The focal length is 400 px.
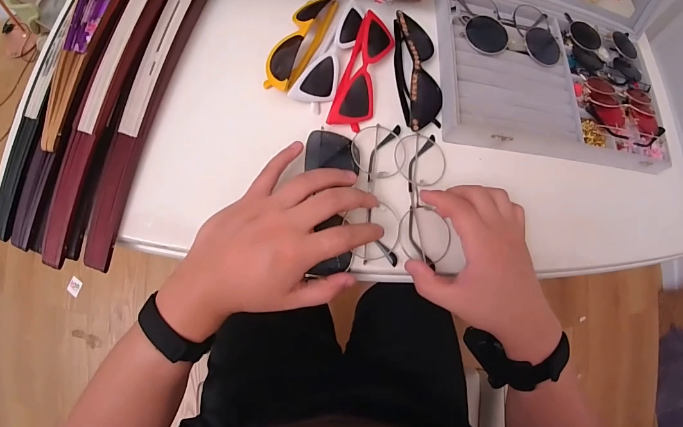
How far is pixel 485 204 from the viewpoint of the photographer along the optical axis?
0.322 m

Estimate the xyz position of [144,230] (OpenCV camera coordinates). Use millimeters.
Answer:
(-182, 18, 334)

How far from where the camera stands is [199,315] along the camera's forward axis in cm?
29.2

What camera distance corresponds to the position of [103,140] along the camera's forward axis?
0.330 meters

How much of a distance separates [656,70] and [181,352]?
2.343 feet

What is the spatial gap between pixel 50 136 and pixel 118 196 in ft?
0.319

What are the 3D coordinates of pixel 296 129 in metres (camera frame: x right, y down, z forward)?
(-0.043, -0.079, 0.366)

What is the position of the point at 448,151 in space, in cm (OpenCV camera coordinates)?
(10.6, -6.0, 37.7)

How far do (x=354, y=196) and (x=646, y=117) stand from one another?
39.8 centimetres

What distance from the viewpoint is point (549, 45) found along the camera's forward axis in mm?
393

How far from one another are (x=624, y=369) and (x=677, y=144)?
3.512 feet

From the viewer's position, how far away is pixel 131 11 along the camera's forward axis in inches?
13.07

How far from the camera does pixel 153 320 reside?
11.24 inches

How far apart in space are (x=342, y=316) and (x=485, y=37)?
17.90 inches

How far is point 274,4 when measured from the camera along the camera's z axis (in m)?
0.401

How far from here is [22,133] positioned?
1.023 feet

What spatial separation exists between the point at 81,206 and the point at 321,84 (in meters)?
0.269

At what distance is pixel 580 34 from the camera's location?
0.407m
